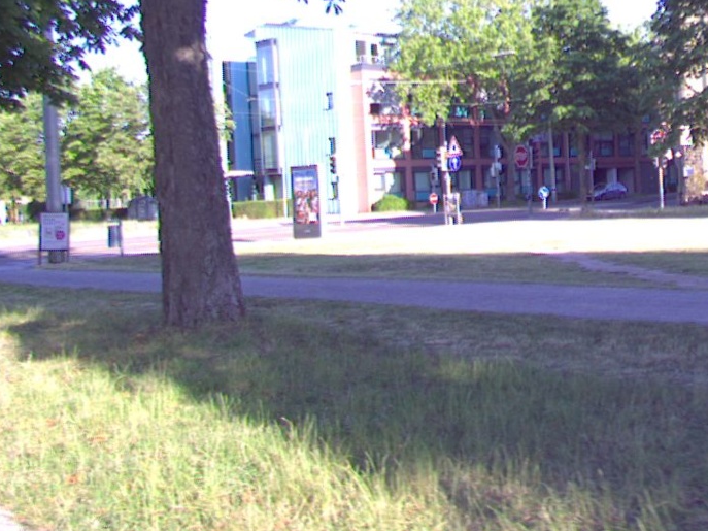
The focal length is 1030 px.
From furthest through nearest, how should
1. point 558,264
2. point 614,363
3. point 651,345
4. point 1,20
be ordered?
1. point 1,20
2. point 558,264
3. point 651,345
4. point 614,363

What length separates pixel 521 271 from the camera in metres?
15.6

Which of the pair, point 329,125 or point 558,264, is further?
point 329,125

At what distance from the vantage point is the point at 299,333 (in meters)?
9.46

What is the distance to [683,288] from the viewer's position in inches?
425

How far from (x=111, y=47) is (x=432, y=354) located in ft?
25.0

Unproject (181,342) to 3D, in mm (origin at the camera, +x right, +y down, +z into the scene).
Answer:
(-1419, 636, 9422)

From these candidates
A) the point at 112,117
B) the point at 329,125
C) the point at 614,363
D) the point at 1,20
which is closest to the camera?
the point at 614,363

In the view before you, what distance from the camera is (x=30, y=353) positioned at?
10110 mm

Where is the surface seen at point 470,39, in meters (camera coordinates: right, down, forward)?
(8.29, -15.71, 73.23)

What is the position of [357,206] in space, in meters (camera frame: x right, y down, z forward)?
(0.40, -4.20, 77.50)

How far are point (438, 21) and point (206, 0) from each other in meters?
66.5

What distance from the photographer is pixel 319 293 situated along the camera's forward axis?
1359 cm

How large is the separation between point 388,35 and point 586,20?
141 ft

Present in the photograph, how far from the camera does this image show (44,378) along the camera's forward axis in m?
8.44

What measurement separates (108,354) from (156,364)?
829 mm

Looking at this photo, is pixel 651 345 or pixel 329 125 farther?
pixel 329 125

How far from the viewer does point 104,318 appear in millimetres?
12454

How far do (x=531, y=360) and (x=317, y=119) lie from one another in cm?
7185

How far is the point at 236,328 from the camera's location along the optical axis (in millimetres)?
9822

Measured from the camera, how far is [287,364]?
7.93 m

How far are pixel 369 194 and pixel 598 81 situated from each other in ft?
134

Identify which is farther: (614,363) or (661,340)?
(661,340)
